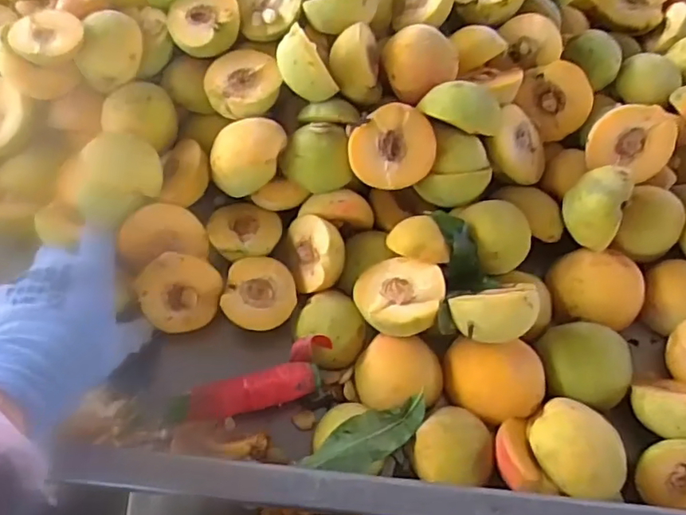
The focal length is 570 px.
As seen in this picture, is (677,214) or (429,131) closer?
(429,131)

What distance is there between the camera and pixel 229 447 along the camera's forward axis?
36.3 cm

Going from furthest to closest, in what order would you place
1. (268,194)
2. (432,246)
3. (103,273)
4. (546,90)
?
(546,90) → (268,194) → (432,246) → (103,273)

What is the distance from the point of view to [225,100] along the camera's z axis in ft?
1.442

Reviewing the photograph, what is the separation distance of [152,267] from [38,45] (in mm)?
181

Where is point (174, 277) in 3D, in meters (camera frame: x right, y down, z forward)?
(-0.123, 0.014, 0.413)

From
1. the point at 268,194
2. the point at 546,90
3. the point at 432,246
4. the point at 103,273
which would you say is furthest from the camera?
the point at 546,90

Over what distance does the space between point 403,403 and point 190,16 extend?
34.2cm

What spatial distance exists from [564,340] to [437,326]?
9.6 centimetres

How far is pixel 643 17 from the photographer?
62.0cm

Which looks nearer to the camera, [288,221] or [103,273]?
[103,273]

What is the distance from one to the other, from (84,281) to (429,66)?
0.991 feet

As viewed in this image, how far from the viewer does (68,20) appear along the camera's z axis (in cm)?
41.8

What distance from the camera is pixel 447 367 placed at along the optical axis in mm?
405

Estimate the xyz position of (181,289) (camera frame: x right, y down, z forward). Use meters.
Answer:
(-0.119, 0.024, 0.413)

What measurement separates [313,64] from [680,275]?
334 mm

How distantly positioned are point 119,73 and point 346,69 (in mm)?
180

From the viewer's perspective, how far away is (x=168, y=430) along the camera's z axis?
38.2cm

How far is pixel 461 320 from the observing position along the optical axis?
396mm

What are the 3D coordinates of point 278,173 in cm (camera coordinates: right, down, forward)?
(-5.1, -6.6, 44.6)

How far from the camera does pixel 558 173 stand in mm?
491

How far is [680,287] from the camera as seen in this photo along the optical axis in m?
0.471
